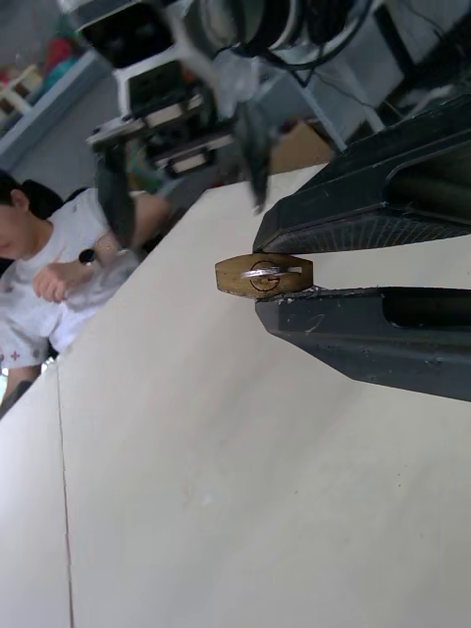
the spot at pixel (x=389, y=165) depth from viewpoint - 6 cm
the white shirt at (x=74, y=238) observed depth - 96 cm
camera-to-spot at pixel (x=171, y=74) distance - 21 cm
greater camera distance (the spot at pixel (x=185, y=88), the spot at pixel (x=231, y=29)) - the spot at pixel (x=231, y=29)
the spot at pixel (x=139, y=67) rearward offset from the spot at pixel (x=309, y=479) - 4 cm
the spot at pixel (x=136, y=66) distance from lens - 22 cm
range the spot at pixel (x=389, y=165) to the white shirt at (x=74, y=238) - 101 cm
